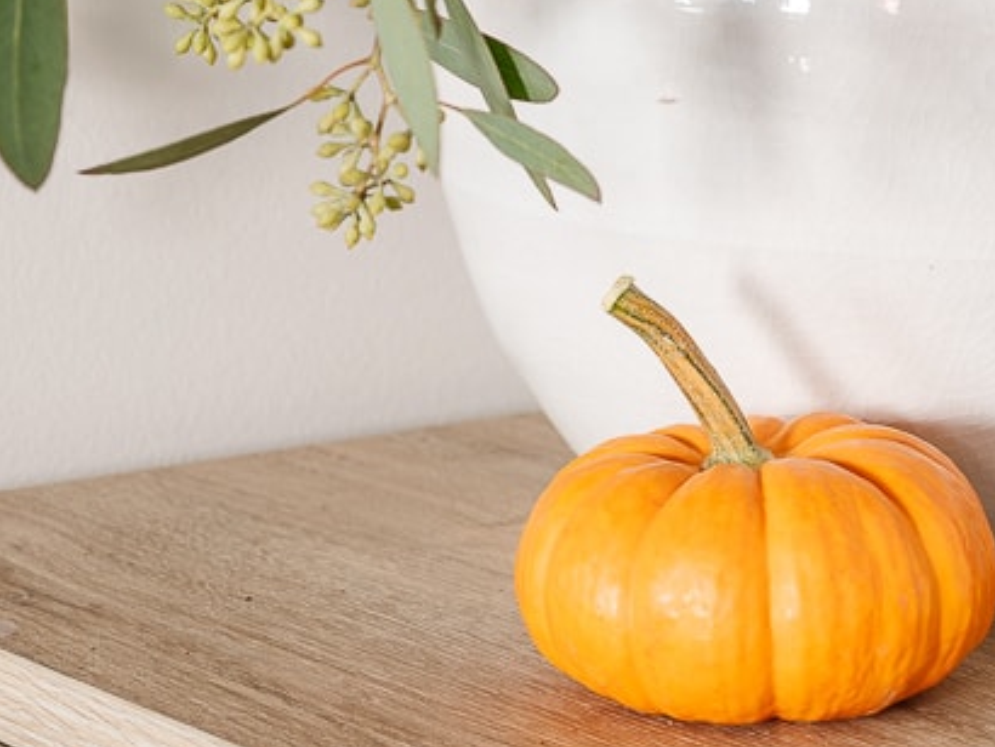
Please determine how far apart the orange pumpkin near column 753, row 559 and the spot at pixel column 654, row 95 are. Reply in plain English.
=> Measured in 3D, the distance from the orange pumpkin near column 753, row 559 to the spot at pixel column 654, row 95 is 10.7 cm.
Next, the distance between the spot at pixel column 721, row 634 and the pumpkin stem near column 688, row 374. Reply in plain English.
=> The Euclidean distance from the spot at pixel column 721, row 634 to the pumpkin stem near column 688, row 374 measures 5.4 cm.
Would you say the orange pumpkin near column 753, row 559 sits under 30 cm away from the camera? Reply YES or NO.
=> NO
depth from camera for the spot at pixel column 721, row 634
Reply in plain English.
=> Measured from the camera, the spot at pixel column 721, row 634 is 63.1 cm away.
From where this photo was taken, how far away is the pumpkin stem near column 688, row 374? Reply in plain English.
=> From the lens, the pumpkin stem near column 688, row 374 is about 66.3 cm away.
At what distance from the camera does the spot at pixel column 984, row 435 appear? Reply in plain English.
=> The spot at pixel column 984, row 435 appears at a camera distance of 70.4 cm.
